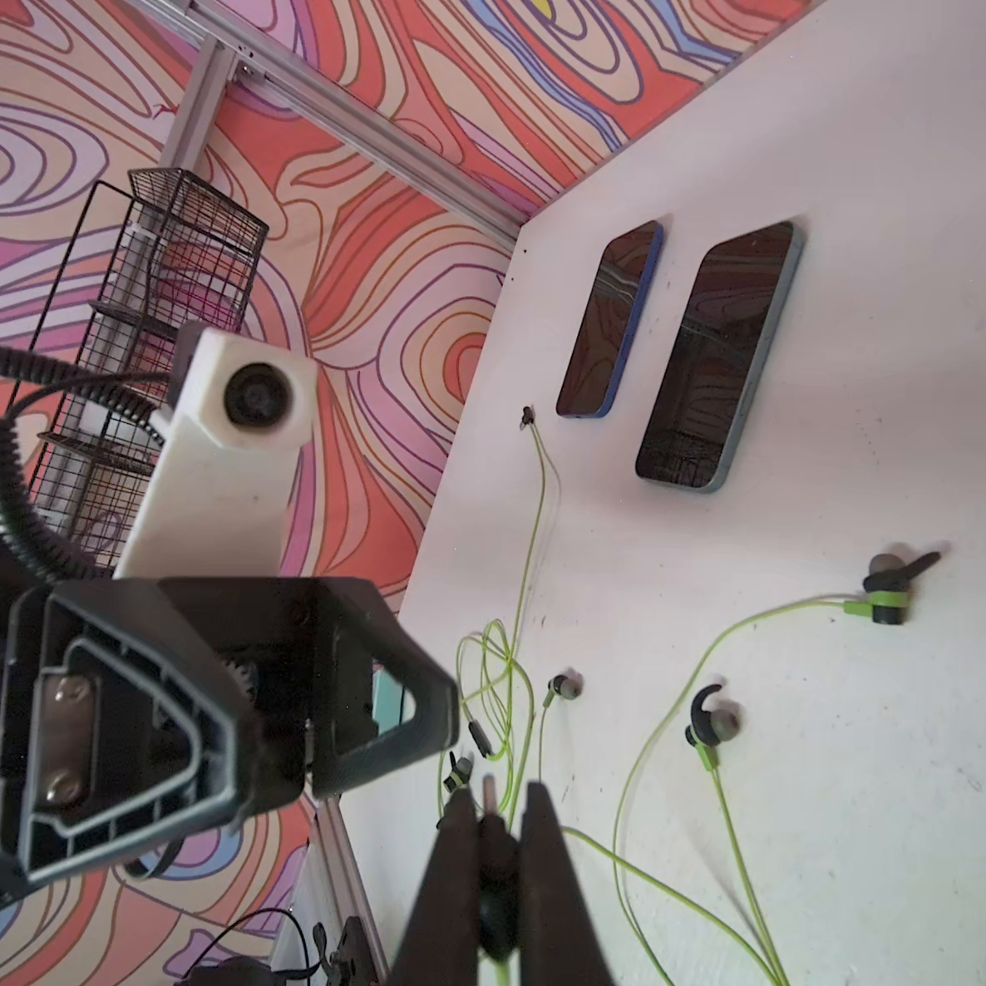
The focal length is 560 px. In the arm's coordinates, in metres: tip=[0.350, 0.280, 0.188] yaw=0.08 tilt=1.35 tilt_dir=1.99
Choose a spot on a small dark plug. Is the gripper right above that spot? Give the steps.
Small dark plug: at (495, 855)
Spot straight below the gripper: (982, 906)
Gap right in the image ≈ 0.011 m, after correcting for the viewing angle (in raw pixels, the point is left of the landing spot)
Gap up in the image ≈ -0.008 m, after correcting for the viewing angle (in raw pixels, the point is above the landing spot)
Image right, in the arm's axes = (cos(yaw), sin(yaw)) = (cos(0.08), sin(0.08)) = (0.997, 0.080)
Image up, in the arm's axes = (-sin(yaw), cos(yaw)) = (-0.080, 0.997)
Move = gap right × image right + gap up × image up = 0.011 × (0.997, 0.080) + (-0.008) × (-0.080, 0.997) = (0.012, -0.007) m
New position = tip + move = (0.350, 0.280) + (0.012, -0.007) = (0.362, 0.273) m
Length of the move = √(0.012² + (-0.007)²) = 0.014 m
Lined up (within 0.02 m)? 0.014 < 0.02, so yes
